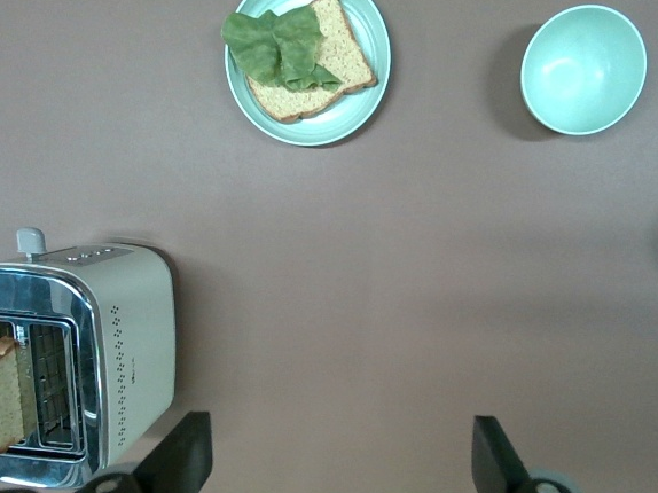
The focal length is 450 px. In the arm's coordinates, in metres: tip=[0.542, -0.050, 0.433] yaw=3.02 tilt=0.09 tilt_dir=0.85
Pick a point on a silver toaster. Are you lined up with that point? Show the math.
Silver toaster: at (86, 366)
Going straight down, the gripper lands at: (380, 264)
Error right in the picture: about -0.299 m
Error up in the picture: about -0.078 m
Picture right, in the arm's axes = (cos(yaw), sin(yaw)) = (cos(3.02), sin(3.02)) = (-0.993, 0.121)
Picture up, in the arm's axes = (-sin(yaw), cos(yaw)) = (-0.121, -0.993)
Move = error right * picture right + error up * picture up = -0.299 * (-0.993, 0.121) + (-0.078) * (-0.121, -0.993) = (0.306, 0.041) m
Target = tip + move = (0.542, -0.050) + (0.306, 0.041) = (0.848, -0.009) m
Distance to move = sqrt(0.306^2 + 0.041^2) = 0.309 m
Lined up (within 0.02 m)? 0.309 >= 0.02, so no
